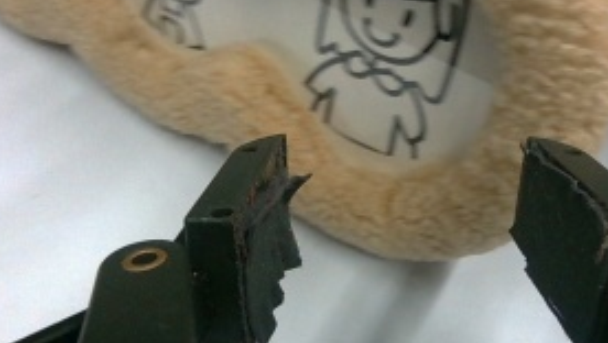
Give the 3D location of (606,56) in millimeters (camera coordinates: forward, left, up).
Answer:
(91, -62, 24)

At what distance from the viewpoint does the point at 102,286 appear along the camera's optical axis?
6.9cm

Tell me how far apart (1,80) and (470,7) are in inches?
7.88

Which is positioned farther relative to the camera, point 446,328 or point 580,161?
point 446,328

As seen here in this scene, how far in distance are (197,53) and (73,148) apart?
0.063 metres

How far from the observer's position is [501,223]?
12.8 cm

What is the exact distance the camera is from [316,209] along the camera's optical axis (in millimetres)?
165

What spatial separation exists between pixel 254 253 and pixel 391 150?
0.265ft

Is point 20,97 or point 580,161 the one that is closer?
point 580,161

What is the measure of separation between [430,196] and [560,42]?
0.060m

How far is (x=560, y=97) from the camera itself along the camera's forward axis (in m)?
0.099

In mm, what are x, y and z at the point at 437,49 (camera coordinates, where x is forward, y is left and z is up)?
(127, -37, 34)

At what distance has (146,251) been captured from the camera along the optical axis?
76 mm

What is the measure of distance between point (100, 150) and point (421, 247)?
0.130 meters

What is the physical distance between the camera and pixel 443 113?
0.134 meters

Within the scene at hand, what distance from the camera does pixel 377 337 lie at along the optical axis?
15.2 cm

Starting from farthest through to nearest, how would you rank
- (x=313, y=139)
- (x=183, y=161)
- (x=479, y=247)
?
(x=183, y=161), (x=313, y=139), (x=479, y=247)

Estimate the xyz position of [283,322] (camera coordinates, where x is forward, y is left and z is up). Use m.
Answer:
(0.155, 0.006, -0.048)

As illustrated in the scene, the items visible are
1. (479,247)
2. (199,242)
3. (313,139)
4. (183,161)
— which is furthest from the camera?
(183,161)

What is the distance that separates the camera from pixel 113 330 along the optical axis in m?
0.061

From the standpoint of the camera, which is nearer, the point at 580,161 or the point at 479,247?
the point at 580,161

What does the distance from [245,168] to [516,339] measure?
0.375 ft

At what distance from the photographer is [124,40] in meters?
0.196
